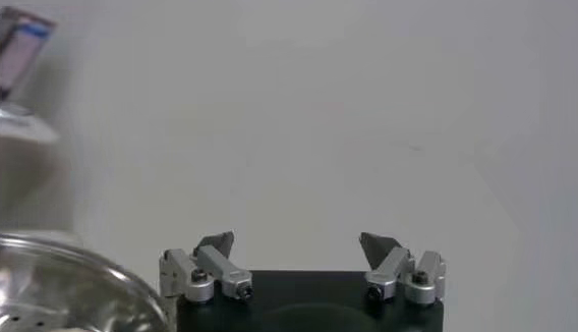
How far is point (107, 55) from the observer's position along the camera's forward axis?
33.91 inches

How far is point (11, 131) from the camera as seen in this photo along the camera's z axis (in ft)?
2.254

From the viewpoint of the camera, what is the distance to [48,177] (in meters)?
0.935

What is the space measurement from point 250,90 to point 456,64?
0.996 ft

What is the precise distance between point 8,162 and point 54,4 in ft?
1.825

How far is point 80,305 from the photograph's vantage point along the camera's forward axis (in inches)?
13.29

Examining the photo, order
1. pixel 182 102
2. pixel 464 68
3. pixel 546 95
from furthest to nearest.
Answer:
pixel 182 102
pixel 464 68
pixel 546 95

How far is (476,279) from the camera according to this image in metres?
0.320

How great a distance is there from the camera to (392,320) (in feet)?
0.447

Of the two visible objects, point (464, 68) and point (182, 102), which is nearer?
point (464, 68)

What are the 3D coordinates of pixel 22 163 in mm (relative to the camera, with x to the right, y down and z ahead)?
(-862, -8, 1053)

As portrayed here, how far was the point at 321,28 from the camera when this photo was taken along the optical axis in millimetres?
486

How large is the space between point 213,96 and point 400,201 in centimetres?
37.8

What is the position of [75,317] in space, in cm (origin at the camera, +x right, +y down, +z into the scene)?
(-21.7, 15.4, 33.5)

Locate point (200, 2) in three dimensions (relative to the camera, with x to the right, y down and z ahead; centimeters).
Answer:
(-18.0, -33.3, 66.7)

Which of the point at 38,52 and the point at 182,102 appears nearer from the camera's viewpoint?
the point at 182,102

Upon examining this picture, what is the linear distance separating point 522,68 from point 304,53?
10.81 inches

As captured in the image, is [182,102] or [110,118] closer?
[182,102]

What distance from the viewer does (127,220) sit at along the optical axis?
2.247ft

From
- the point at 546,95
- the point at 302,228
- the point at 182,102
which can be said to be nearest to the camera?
the point at 546,95

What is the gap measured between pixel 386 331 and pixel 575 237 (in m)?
0.255

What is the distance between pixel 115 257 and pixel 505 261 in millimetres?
686

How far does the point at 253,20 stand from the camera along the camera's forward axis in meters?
0.570
